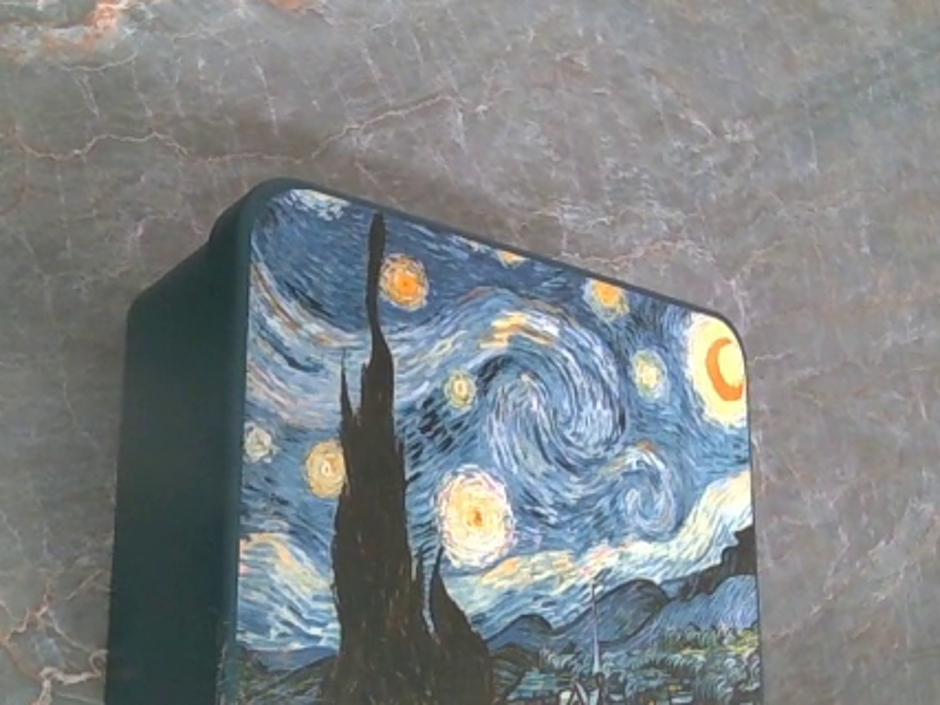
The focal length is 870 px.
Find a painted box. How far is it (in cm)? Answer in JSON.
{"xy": [434, 521], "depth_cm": 19.0}
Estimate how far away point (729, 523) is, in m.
0.254
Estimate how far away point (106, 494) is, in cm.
22.3
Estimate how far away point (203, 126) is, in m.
0.253
